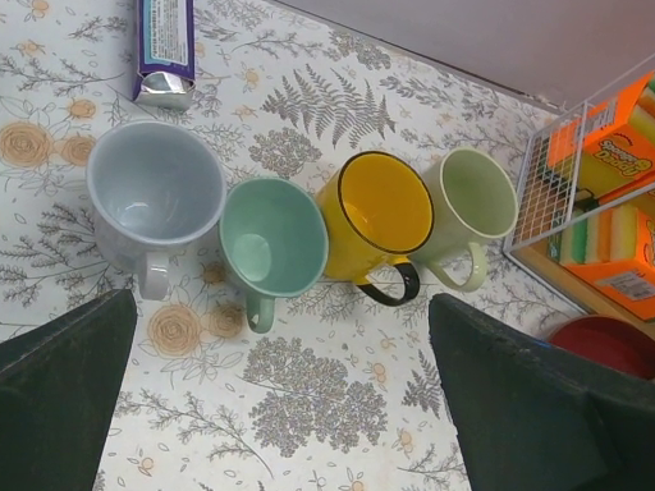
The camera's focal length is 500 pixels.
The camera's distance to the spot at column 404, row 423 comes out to 43.2 centimetres.
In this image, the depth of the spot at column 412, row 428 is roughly 43.4 centimetres.
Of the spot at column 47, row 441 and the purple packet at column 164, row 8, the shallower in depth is the spot at column 47, row 441.
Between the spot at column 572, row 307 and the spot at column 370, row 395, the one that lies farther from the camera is the spot at column 572, row 307.
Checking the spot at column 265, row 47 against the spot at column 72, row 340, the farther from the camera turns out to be the spot at column 265, row 47.
